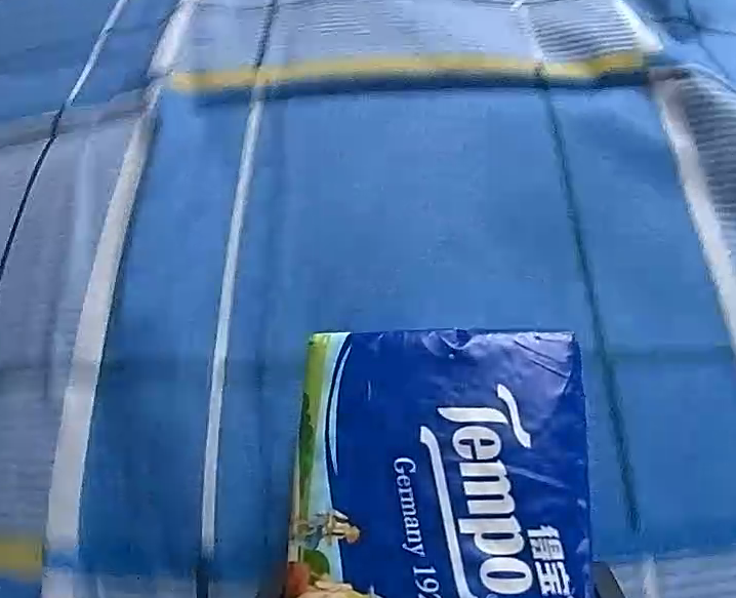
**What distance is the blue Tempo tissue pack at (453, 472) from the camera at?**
3.9 inches.

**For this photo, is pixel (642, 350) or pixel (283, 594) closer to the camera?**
Pixel (283, 594).

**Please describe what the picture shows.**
The picture shows a dark blue Tempo package lying on a blue checked cloth with white, grey, dark and yellow stripes.

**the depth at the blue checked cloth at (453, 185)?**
6.9 inches.

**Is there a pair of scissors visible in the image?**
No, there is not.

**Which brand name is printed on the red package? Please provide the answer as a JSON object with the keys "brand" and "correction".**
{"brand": "Tempo", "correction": "The package is mainly dark blue, not red."}

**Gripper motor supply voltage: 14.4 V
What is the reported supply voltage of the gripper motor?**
The reported supply voltage of the gripper motor is 14.4 V.

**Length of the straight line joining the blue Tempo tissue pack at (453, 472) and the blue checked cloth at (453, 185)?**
3.9 inches.

